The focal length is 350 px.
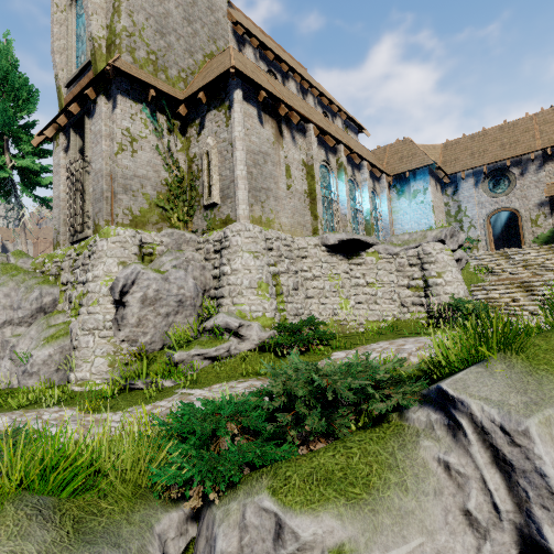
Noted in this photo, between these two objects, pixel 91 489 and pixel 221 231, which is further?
pixel 221 231

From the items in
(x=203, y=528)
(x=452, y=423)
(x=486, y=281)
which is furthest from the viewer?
(x=486, y=281)

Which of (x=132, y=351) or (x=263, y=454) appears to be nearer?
(x=263, y=454)

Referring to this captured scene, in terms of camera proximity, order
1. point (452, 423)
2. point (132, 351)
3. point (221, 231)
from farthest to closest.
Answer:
1. point (221, 231)
2. point (132, 351)
3. point (452, 423)

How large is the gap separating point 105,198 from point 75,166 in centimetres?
374

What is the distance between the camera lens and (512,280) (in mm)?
16871

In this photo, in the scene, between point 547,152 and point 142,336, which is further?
point 547,152

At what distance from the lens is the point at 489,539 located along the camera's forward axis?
3264mm

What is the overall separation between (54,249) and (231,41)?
13577 mm

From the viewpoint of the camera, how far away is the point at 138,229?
42.1ft

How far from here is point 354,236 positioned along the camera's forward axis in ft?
49.1

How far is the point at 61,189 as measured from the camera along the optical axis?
15.3m

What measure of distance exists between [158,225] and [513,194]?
72.4ft

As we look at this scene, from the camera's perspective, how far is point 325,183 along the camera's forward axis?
1839 cm

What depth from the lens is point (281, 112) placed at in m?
15.0

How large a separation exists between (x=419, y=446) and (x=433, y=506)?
58 cm

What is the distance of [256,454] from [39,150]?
2271 centimetres

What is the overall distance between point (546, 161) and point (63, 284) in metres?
27.4

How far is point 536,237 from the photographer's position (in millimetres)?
20683

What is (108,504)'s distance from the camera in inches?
142

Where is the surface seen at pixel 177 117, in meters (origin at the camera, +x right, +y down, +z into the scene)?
(-4.21, -6.80, 15.03)

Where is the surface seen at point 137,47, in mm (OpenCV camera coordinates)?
(-5479, -8986, 13873)

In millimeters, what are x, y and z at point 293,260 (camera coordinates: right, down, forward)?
(672, -678, 14264)
